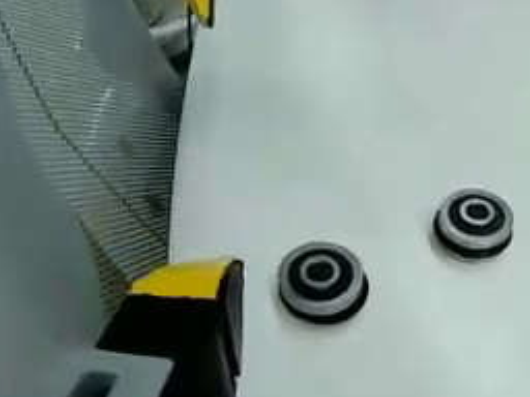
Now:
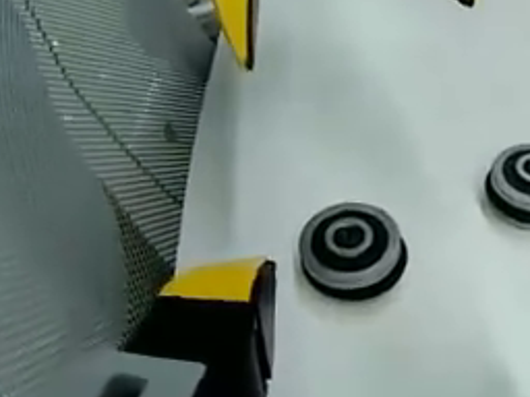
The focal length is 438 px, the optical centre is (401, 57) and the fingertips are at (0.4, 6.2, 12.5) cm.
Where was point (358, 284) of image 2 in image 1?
[328, 311]
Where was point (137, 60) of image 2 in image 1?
[112, 92]
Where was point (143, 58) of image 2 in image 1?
[115, 86]
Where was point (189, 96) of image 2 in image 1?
[159, 124]
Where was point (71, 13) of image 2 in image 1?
[51, 50]
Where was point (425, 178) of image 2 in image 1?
[381, 217]
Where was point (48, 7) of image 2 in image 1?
[30, 45]
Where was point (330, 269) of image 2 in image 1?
[304, 298]
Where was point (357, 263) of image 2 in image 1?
[327, 293]
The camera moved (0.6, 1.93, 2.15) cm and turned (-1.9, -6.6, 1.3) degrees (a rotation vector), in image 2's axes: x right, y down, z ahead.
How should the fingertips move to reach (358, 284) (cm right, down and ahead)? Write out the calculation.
Match in image 1: (328, 311)
Lens distortion: too large to triangulate
Depth ≈ 14.8 cm
Right of the camera ≈ -1.6 cm
Down from the camera ≈ 8.5 cm
From the fingertips = (right, down, depth) - fingertips = (-1.6, 8.5, 14.8) - (0.4, 6.2, 12.5) = (-2.0, 2.3, 2.3) cm
Would closing now pinch that exact spot? no
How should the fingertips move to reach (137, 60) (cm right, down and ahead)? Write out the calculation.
Match in image 1: (112, 92)
Lens distortion: too large to triangulate
Depth ≈ 25.3 cm
Right of the camera ≈ -17.5 cm
Down from the camera ≈ 0.2 cm
From the fingertips = (right, down, depth) - fingertips = (-17.5, 0.2, 25.3) - (0.4, 6.2, 12.5) = (-17.9, -6.0, 12.8) cm
Would closing now pinch that exact spot? no
